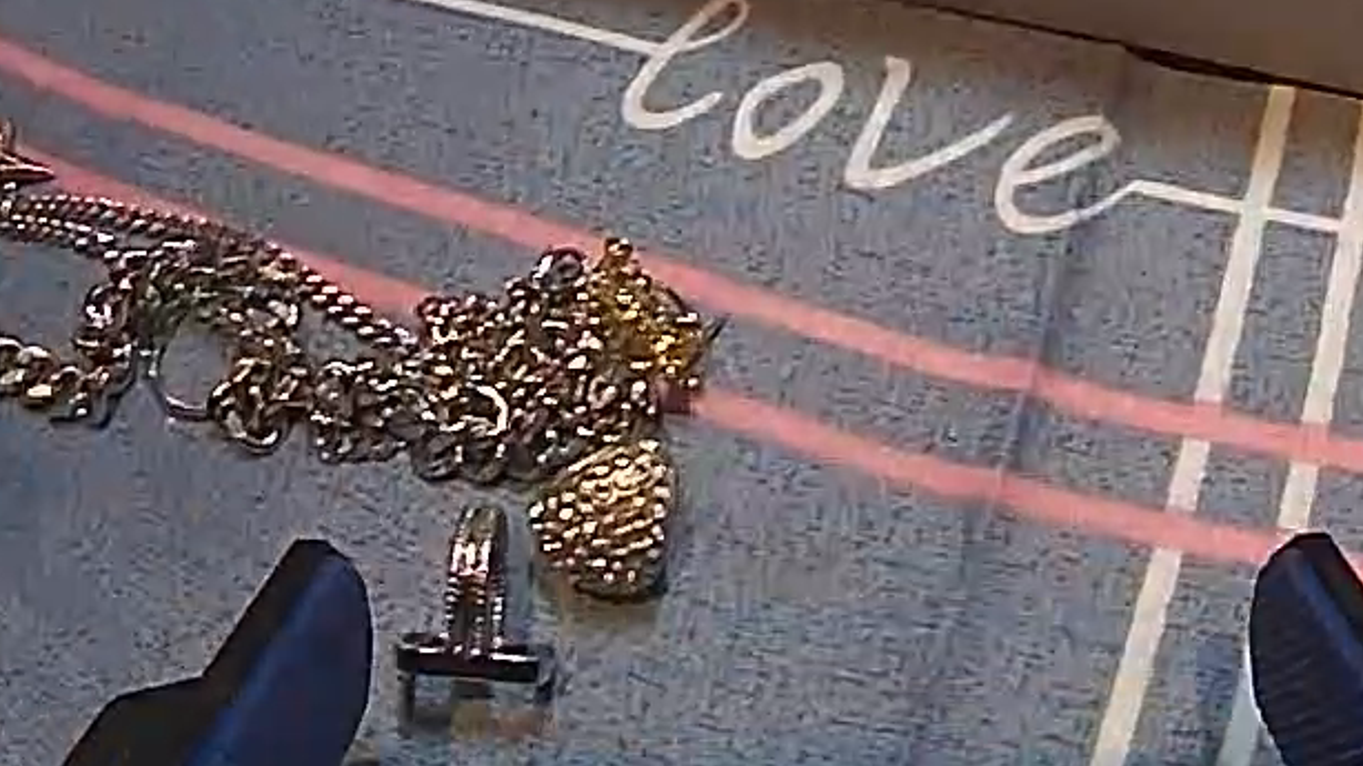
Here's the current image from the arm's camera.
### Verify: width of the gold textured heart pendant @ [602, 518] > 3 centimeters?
nope

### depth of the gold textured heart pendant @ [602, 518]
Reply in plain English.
From where the picture was taken, the gold textured heart pendant @ [602, 518] is about 14.6 centimeters away.

